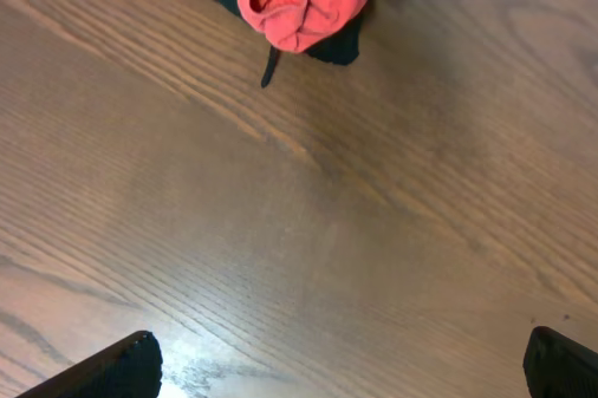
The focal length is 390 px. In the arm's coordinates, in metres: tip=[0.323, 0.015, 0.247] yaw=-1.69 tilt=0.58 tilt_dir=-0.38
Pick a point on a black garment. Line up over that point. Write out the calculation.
Black garment: at (340, 47)
Going straight down, the gripper lands at: (285, 277)
Offset right in the image ≈ 0.047 m
Offset up in the image ≈ 0.221 m
Image right, in the arm's axes = (cos(yaw), sin(yaw)) = (cos(-1.69), sin(-1.69)) = (-0.119, -0.993)
Image up, in the arm's axes = (-sin(yaw), cos(yaw)) = (0.993, -0.119)
Move = offset right × image right + offset up × image up = 0.047 × (-0.119, -0.993) + 0.221 × (0.993, -0.119) = (0.214, -0.073) m
New position = tip + move = (0.323, 0.015) + (0.214, -0.073) = (0.537, -0.058) m
Distance to move = √(0.214² + (-0.073)²) = 0.226 m
Lined up already (within 0.02 m)? 0.226 ≥ 0.02, so no
